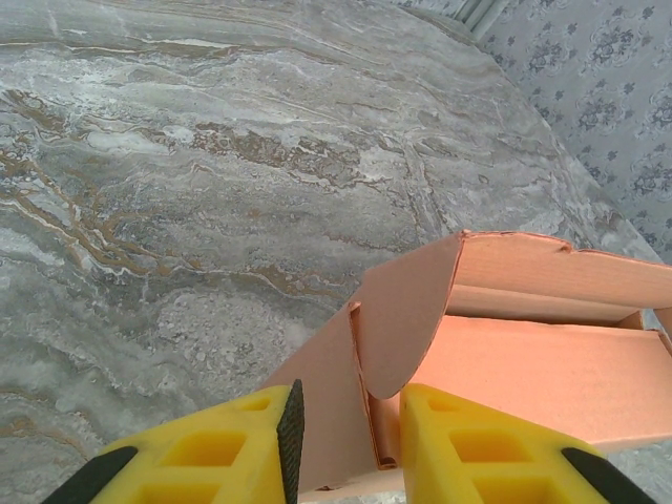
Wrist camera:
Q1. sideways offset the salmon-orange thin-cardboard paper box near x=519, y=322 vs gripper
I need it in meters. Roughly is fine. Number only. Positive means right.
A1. 0.05

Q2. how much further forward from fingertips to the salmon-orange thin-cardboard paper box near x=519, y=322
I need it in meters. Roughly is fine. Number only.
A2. 0.04

